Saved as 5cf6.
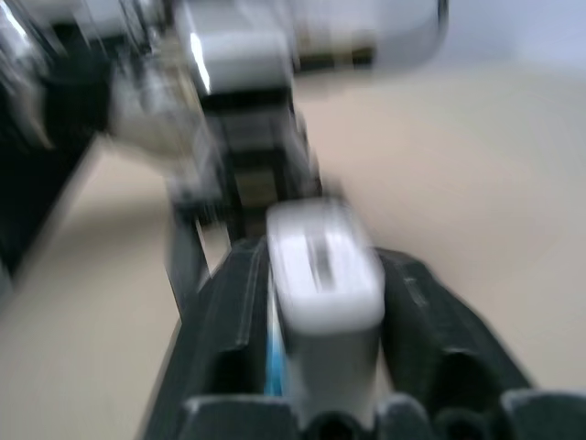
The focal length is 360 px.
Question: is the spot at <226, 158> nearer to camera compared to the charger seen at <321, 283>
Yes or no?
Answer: No

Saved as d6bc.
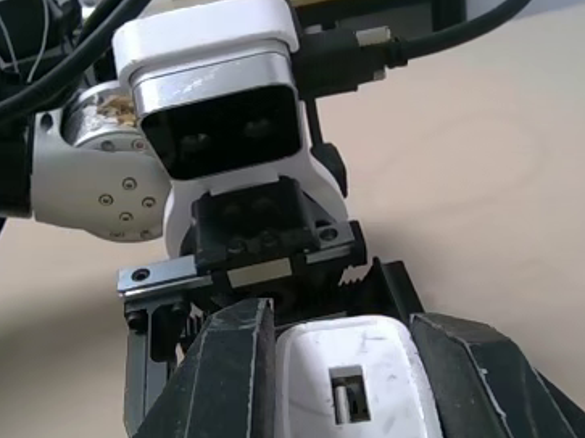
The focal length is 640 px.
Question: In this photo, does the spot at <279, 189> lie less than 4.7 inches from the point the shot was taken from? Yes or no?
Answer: No

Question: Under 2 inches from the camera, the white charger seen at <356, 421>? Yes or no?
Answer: No

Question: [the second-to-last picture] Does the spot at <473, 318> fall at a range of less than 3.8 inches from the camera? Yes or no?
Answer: Yes

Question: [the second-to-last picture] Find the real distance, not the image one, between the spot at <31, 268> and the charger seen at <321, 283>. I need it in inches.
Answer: 9.4 inches

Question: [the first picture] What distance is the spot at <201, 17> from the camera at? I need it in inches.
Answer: 5.9 inches

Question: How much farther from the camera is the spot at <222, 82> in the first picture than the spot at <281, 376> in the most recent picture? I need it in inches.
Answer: 2.1 inches

